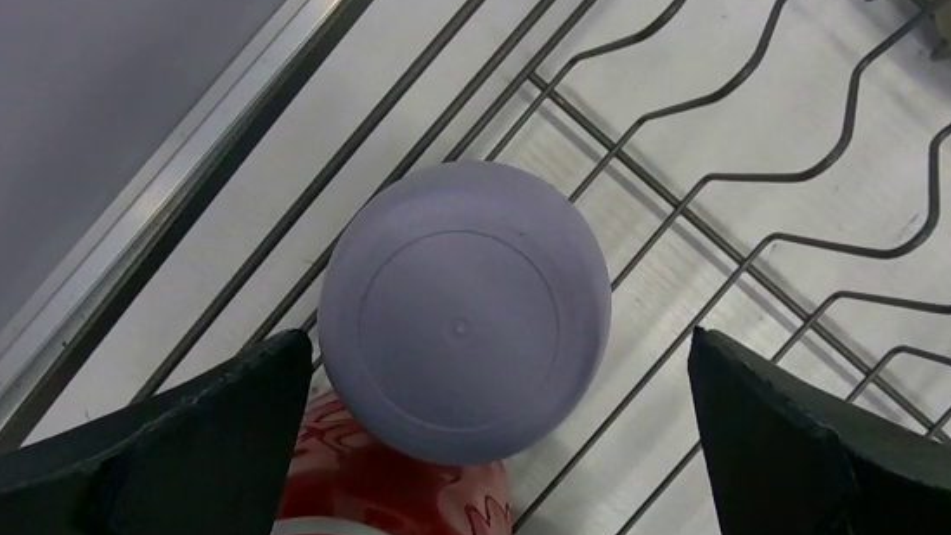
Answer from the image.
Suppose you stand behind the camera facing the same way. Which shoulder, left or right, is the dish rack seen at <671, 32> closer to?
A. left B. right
B. right

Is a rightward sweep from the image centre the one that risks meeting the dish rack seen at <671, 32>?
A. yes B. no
A. yes

